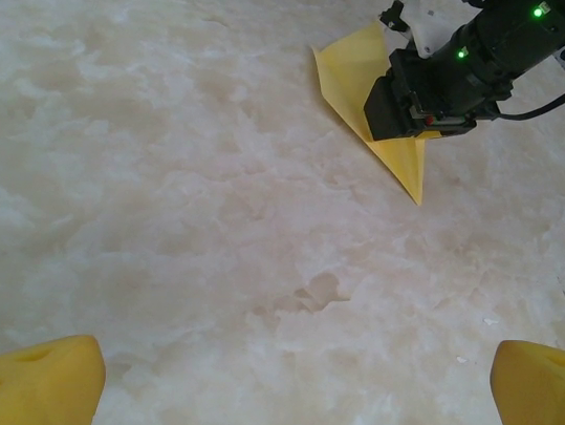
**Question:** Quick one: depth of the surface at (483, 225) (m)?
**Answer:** Roughly 0.417 m

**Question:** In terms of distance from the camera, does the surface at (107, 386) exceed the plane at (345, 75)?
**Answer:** No

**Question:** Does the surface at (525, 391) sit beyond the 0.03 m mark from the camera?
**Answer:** Yes

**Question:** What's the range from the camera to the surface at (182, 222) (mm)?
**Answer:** Roughly 312 mm

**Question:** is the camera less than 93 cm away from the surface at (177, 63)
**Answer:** Yes

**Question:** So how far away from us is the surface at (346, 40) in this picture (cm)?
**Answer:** Roughly 45.7 cm

